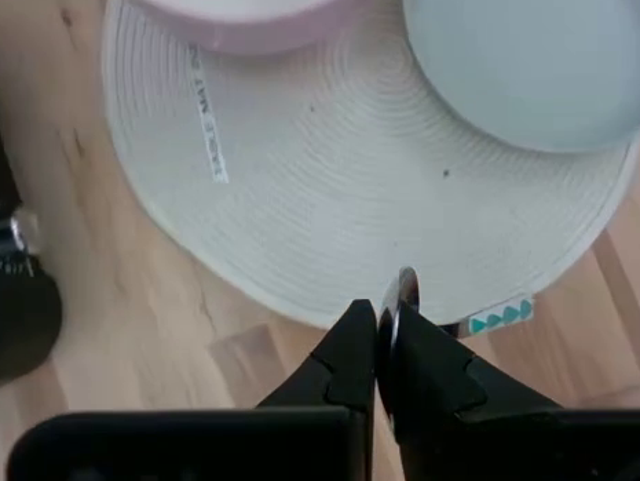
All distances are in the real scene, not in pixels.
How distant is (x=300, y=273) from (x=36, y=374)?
174 mm

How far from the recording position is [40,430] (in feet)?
0.119

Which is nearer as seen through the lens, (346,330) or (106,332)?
(346,330)

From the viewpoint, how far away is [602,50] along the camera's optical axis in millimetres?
305

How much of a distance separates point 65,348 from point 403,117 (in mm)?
262

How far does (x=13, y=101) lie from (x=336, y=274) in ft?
0.780

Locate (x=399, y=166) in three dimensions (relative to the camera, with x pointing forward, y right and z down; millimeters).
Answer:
(297, 54, -50)

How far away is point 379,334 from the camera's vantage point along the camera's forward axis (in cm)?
9.0

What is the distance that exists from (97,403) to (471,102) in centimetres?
30.6

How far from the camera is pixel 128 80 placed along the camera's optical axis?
0.297 meters

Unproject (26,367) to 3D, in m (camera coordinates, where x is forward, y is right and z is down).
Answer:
(0.266, -0.172, 0.075)

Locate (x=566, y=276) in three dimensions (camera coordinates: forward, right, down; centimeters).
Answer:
(29.3, 16.7, 2.4)

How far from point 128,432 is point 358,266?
0.840ft

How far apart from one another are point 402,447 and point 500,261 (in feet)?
0.764

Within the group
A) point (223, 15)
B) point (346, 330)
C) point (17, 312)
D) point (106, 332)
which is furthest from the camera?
point (106, 332)

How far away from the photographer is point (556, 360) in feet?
0.940

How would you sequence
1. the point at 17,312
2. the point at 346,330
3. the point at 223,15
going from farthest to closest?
the point at 17,312 → the point at 223,15 → the point at 346,330

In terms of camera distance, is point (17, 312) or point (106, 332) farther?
point (106, 332)

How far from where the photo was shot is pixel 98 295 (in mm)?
283

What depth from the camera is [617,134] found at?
0.927ft

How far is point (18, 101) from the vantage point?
0.294m

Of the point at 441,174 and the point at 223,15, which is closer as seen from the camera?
the point at 223,15

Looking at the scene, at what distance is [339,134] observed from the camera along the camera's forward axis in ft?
0.980
